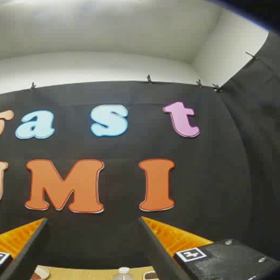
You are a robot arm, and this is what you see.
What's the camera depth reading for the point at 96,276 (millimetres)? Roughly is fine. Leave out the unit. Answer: 491
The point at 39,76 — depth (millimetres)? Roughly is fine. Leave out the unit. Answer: 1126
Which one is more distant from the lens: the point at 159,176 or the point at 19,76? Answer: point at 19,76
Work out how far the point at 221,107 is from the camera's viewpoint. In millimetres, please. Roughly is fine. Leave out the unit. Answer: 1036
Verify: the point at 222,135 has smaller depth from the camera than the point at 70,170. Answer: nope
